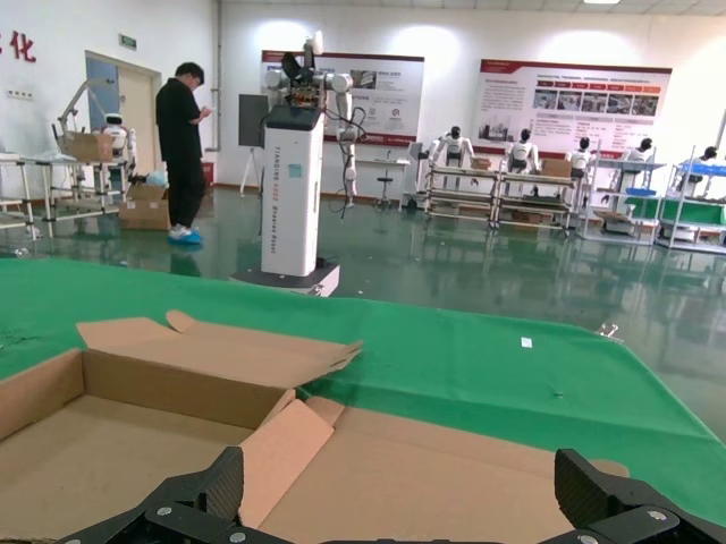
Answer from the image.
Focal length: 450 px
<question>Of the two, the spot at (592, 258) and the spot at (320, 288), which one is farther back?</question>
<answer>The spot at (592, 258).</answer>
<question>Of the two, the spot at (371, 234) and the spot at (141, 260), which one is farther back?</question>
<answer>The spot at (371, 234).</answer>
<question>Of the two, the spot at (250, 281) and the spot at (467, 186), which one is farther back?</question>
<answer>The spot at (467, 186).</answer>
<question>Distance of the spot at (562, 136) from the lens?</question>
<answer>Roughly 6.32 m.</answer>
